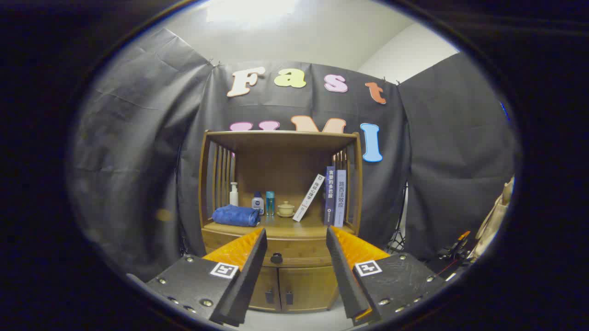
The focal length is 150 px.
### What distance is there between the folded blue towel at x=235, y=215 and the white book at x=308, y=197? Report lengths in cm. Tell me briefly.
About 31.1cm, straight-line.

### What's the depth to the white pump bottle at x=233, y=194? Report lengths in cm. Answer in a sentence.
The camera is 68.9cm from the white pump bottle at x=233, y=194.

### what depth is the worktop at x=285, y=227 at
Report lengths in cm. Answer in a sentence.
It's roughly 54.5cm from the lens.

